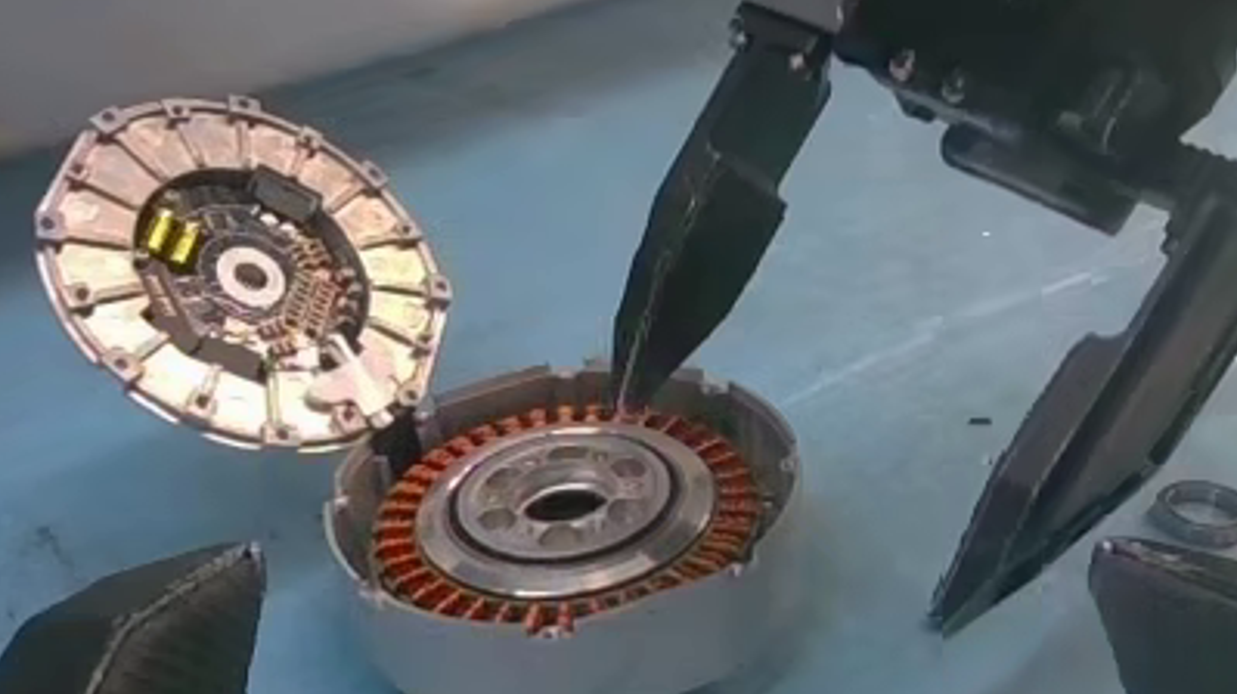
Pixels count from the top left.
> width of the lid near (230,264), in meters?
Around 0.090 m.
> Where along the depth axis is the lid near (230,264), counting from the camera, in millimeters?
Around 271 mm.
